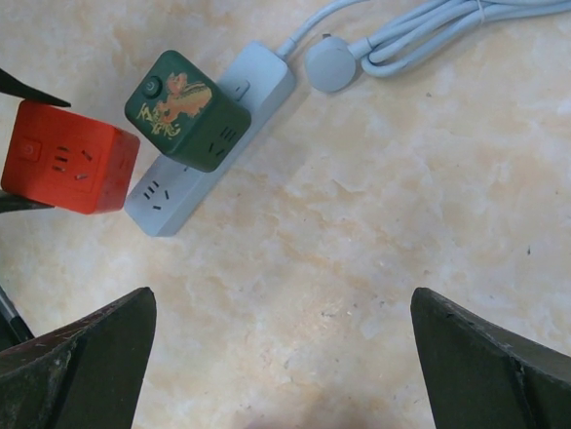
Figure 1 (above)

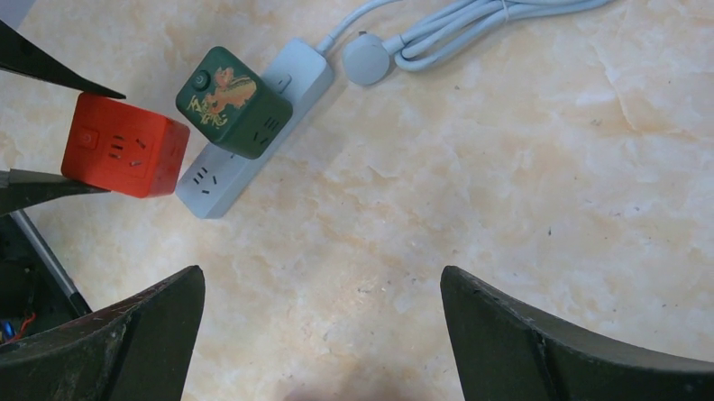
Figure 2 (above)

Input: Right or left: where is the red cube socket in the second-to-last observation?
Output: Left.
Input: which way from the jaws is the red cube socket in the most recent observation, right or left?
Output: Left.
